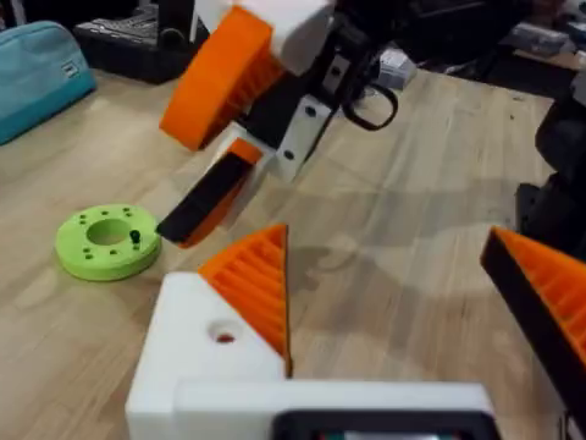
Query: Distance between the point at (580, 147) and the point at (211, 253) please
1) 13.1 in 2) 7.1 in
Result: 1) 13.1 in
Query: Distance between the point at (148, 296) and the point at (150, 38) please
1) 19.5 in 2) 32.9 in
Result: 1) 19.5 in
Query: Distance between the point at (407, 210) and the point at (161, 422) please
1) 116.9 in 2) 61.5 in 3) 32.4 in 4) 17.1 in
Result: 4) 17.1 in
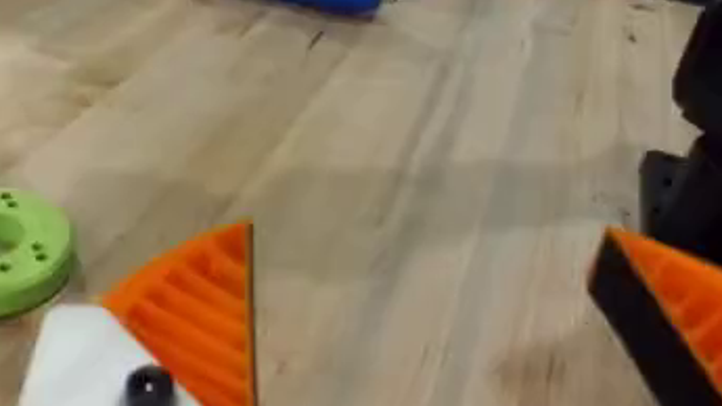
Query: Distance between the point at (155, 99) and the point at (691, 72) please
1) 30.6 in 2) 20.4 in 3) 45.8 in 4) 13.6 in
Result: 4) 13.6 in
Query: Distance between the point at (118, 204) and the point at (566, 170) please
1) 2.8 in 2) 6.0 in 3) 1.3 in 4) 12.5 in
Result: 4) 12.5 in
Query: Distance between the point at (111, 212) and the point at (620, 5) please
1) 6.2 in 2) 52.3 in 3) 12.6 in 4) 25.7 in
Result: 4) 25.7 in
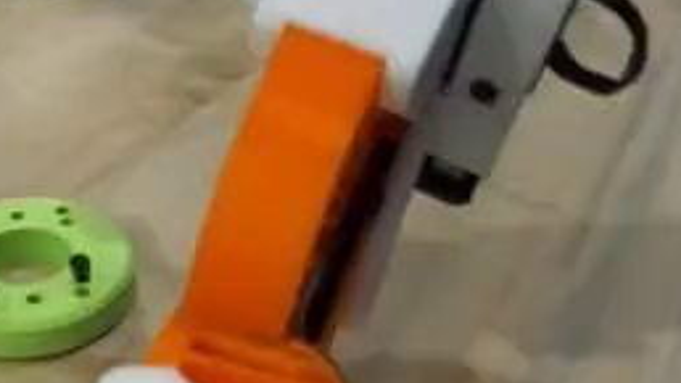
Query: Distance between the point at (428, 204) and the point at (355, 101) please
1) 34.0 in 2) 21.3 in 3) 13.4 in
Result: 3) 13.4 in
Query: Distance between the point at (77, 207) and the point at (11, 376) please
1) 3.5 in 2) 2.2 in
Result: 1) 3.5 in
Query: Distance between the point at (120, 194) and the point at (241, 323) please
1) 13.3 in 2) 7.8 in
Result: 1) 13.3 in
